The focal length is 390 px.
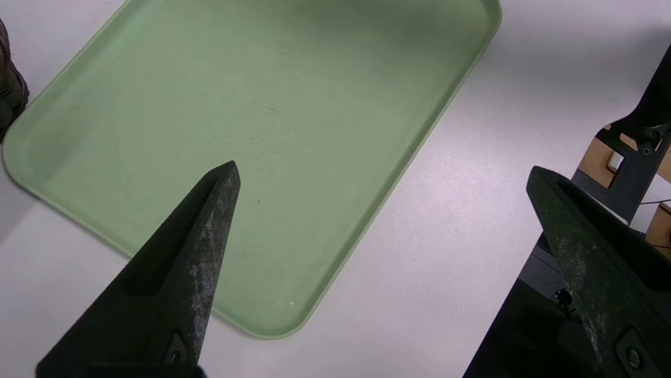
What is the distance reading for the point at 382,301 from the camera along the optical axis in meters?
0.33

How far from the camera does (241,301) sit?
1.030 feet

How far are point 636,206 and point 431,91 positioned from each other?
351 mm

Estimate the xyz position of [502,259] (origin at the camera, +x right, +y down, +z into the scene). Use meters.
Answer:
(0.152, 0.064, 0.344)

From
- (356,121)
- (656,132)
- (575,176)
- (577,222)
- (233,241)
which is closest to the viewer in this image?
(577,222)

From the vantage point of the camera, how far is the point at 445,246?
1.114ft

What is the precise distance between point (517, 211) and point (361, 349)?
18.7cm

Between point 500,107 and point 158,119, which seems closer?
point 158,119

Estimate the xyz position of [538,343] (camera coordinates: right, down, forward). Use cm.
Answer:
(21.1, 16.0, 38.7)

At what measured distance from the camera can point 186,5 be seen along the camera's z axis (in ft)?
1.12

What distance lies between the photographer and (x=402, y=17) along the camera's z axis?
36.2 centimetres

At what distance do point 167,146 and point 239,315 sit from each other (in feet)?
0.49

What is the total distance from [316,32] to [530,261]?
365 millimetres

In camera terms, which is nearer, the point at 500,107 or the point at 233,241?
the point at 233,241

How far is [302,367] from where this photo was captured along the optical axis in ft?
1.03

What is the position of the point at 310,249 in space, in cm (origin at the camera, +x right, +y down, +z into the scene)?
(-2.0, 5.0, 32.6)

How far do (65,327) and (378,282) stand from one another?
9.62 inches

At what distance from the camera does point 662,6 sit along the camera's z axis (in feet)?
1.30

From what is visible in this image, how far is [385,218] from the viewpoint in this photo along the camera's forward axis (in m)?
0.34

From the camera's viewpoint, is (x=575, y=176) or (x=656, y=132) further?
(x=656, y=132)

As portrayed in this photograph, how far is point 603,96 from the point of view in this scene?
376 mm

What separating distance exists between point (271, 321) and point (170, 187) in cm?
13.6

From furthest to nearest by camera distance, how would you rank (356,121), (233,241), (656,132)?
(656,132) → (356,121) → (233,241)
